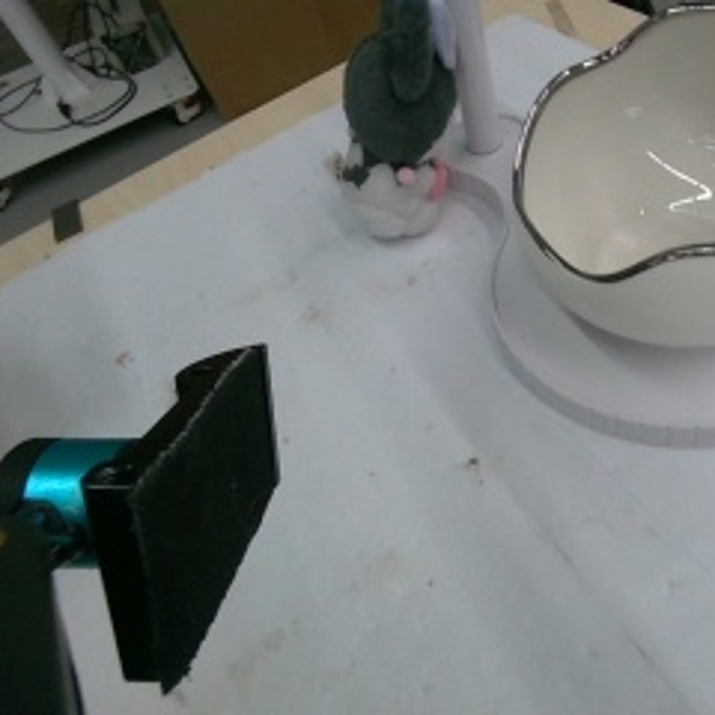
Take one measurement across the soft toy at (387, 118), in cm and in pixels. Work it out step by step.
Physical size ≈ 4.9 cm
Edge pixels: (345, 117), (447, 120)
Apparent size = √((447 - 345)² + (120 - 117)²) = 102 px
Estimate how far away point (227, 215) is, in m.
0.41
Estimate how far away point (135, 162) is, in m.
1.71
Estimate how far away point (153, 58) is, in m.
1.86
